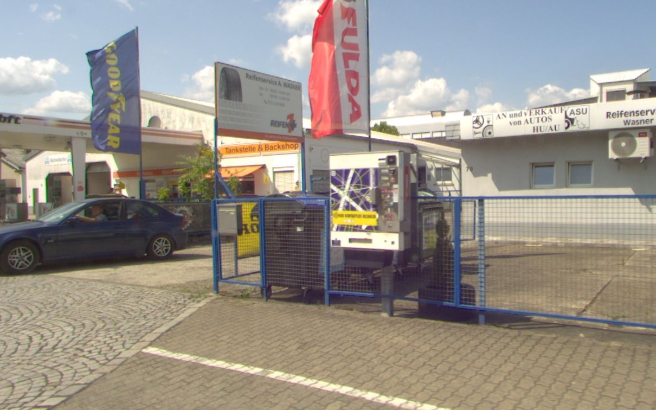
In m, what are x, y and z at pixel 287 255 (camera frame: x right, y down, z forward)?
(-0.52, 0.64, 7.12)

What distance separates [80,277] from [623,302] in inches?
345

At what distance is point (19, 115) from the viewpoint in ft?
82.3

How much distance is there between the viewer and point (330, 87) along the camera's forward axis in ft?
35.3

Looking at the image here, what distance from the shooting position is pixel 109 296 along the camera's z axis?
310 inches

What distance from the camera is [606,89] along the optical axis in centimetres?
6875

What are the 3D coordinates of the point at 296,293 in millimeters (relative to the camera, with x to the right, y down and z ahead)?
(-456, 1297, 8184)

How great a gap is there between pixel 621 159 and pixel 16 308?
1275 centimetres

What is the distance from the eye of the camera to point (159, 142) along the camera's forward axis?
3075 cm

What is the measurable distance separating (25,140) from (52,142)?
4.16 ft

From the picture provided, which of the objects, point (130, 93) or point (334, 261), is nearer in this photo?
point (334, 261)

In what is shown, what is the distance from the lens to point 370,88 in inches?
441

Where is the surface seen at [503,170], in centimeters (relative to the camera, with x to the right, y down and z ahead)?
(496, -95, 1455)

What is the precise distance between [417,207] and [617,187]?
9303 mm

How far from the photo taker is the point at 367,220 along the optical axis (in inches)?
230

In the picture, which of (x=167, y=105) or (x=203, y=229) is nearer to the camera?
(x=203, y=229)

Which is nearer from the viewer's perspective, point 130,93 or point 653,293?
point 653,293

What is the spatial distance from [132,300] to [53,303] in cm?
99

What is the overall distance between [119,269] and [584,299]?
857 cm

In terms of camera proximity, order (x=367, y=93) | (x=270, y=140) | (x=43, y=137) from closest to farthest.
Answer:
(x=270, y=140), (x=367, y=93), (x=43, y=137)

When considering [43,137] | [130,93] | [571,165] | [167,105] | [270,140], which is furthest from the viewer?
[167,105]

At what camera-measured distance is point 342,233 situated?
238 inches

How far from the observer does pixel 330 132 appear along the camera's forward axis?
34.9ft
